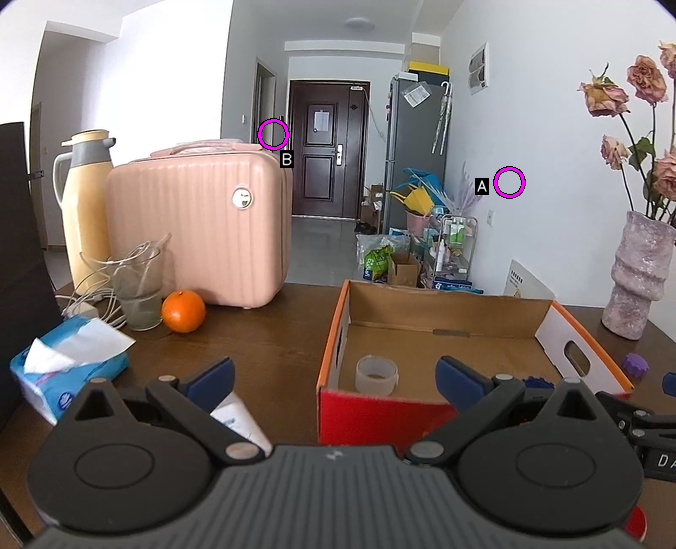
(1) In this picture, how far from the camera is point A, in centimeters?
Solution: 146.4 cm
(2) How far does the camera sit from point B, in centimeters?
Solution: 376.6 cm
